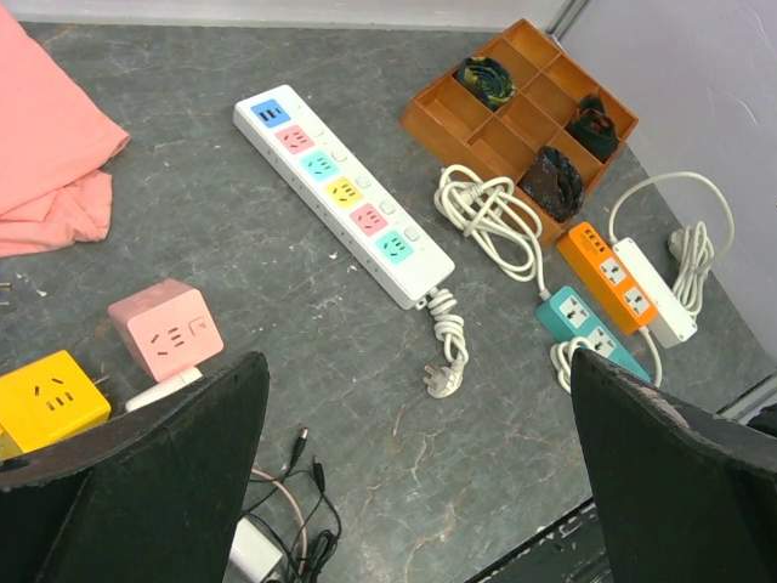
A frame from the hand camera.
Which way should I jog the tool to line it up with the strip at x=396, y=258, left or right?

Left.

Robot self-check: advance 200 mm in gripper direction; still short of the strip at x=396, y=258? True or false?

True.

